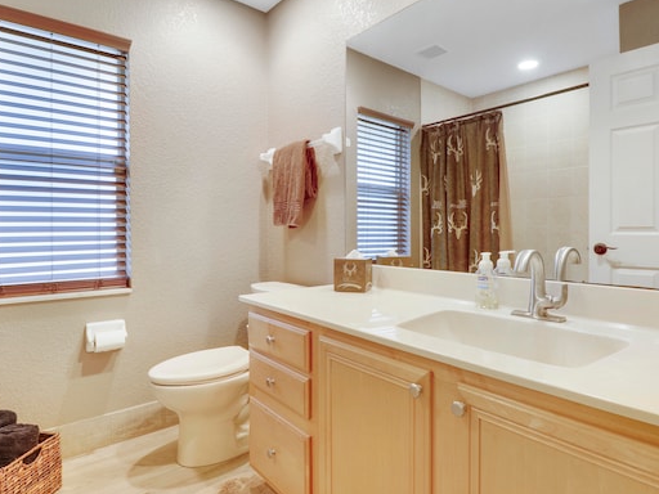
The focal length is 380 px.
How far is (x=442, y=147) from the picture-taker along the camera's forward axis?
62.5 inches

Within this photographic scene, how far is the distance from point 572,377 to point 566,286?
528 millimetres

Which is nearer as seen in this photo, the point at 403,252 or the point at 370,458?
the point at 370,458

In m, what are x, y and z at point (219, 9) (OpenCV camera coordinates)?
(-0.68, -1.48, 2.39)

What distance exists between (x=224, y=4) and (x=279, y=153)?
1.04m

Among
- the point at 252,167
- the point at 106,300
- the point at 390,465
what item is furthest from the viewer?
the point at 252,167

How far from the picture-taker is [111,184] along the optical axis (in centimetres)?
211

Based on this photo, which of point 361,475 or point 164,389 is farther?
point 164,389

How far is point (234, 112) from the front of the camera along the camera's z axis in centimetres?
248

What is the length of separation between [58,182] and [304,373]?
1597 mm

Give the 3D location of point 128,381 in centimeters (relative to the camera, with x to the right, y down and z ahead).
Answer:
(-108, 72, 216)

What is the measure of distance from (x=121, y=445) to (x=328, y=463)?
4.68ft

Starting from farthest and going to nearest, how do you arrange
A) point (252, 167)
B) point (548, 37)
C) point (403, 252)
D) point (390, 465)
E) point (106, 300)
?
point (252, 167) → point (106, 300) → point (403, 252) → point (548, 37) → point (390, 465)

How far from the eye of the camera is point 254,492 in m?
1.70

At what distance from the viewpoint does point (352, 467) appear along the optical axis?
1153 millimetres

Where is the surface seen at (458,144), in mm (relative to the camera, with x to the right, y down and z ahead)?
(535, -422, 1533)

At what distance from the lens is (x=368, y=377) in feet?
3.56

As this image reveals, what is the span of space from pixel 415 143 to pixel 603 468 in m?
1.35

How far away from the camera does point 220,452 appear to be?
6.33 feet

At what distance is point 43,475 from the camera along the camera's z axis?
169 centimetres

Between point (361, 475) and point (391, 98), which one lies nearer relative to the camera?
point (361, 475)

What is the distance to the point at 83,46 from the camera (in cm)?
201

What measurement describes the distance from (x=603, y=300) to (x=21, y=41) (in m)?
2.64
